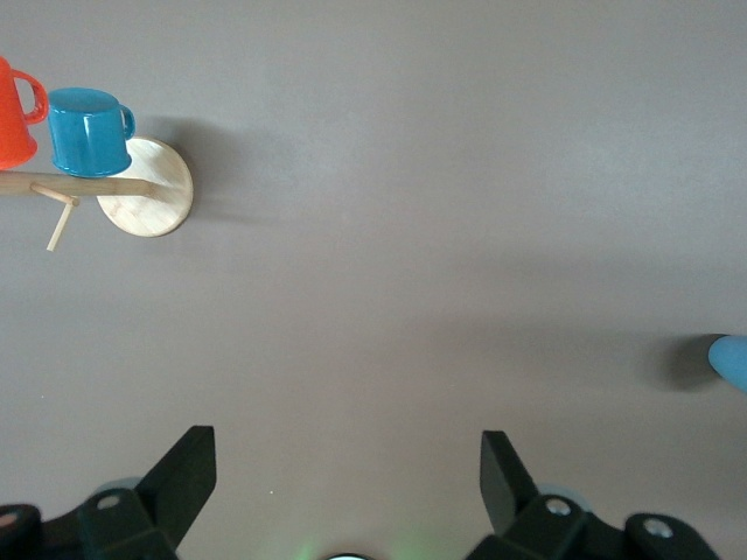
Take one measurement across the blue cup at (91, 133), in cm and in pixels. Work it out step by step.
Real size ≈ 9.0 cm
Edge pixels: (91, 89), (91, 176)
Size in pixels = 176 − 89 = 87 px
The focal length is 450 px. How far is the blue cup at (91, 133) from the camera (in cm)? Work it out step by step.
Distance from the camera = focal length × real size / size in pixels = 450 × 9.0 / 87 = 46.6 cm
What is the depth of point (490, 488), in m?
0.139
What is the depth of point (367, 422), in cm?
66.4
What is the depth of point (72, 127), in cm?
44.2
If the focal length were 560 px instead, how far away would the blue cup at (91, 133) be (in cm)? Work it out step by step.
Distance from the camera = focal length × real size / size in pixels = 560 × 9.0 / 87 = 57.9 cm
